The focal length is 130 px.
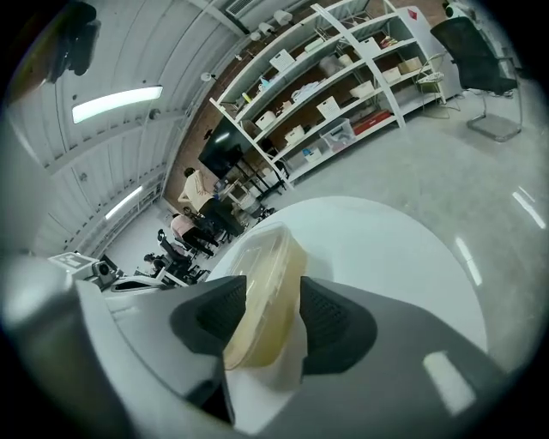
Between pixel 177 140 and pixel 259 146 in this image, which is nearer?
pixel 259 146

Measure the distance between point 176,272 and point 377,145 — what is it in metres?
3.62

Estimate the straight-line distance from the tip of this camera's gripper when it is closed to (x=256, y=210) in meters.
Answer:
2.31

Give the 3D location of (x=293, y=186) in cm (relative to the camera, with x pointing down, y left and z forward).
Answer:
(-49.7, -37.4, 232.3)

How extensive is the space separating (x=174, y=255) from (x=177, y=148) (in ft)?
9.27

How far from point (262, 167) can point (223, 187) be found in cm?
103.2

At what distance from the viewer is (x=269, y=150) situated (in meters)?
2.26

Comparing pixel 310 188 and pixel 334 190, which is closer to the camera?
pixel 334 190

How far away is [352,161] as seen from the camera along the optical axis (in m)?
1.55

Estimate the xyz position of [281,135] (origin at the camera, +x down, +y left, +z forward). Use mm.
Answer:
(-1478, -161, 2247)

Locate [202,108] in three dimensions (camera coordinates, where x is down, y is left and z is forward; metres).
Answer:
(-2.287, 1.528, 2.148)

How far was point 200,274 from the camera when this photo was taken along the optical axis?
207.8 centimetres

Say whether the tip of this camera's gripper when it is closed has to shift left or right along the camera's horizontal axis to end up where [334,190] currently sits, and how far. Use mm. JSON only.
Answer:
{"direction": "right", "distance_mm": 732}

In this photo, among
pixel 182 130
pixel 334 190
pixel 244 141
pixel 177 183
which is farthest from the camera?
pixel 177 183

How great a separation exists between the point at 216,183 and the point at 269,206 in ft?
5.29

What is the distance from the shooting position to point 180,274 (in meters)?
1.87

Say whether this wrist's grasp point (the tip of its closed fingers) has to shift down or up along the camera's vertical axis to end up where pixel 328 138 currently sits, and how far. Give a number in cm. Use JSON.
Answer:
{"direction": "up", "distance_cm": 109.2}

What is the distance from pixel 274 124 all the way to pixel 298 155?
93.8cm

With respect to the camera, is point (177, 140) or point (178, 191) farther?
point (178, 191)

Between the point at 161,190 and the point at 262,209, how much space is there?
180.57 inches

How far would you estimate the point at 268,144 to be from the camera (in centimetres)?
227.4

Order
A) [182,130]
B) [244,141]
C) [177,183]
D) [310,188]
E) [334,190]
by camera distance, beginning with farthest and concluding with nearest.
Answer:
[177,183] > [182,130] > [244,141] > [310,188] > [334,190]

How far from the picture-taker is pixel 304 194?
6.126ft

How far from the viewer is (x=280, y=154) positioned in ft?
6.43

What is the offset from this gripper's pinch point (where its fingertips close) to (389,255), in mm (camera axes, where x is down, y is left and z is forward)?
(-11, -122, -8)

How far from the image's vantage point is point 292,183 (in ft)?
8.01

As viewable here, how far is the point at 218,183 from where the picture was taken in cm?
303.3
